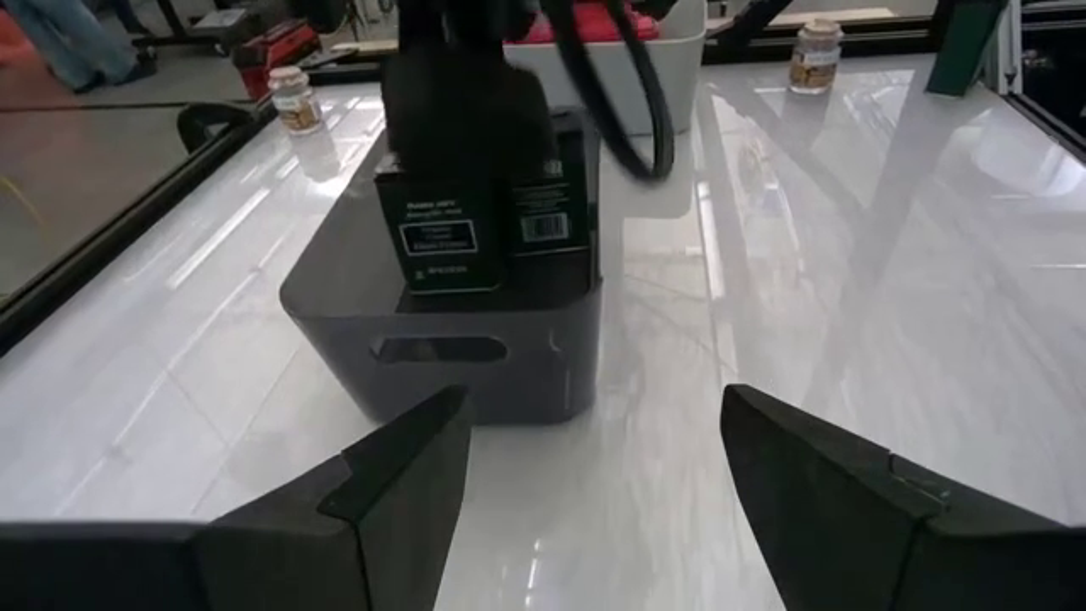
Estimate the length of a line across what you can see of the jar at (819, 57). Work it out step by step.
True size ≈ 4.0 cm
Endpoints: (795, 52), (838, 62)
Size in pixels = √((838 - 795)² + (62 - 52)²) = 44 px
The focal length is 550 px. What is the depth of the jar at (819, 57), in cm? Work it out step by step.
Distance = focal length · true size / size in pixels = 550 · 4.0 / 44 = 50.0 cm
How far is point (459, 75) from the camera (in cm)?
19.0
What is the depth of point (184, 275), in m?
0.399
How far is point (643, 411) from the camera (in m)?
0.272
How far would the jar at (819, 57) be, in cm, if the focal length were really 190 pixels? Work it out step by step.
Distance = focal length · true size / size in pixels = 190 · 4.0 / 44 = 17.3 cm
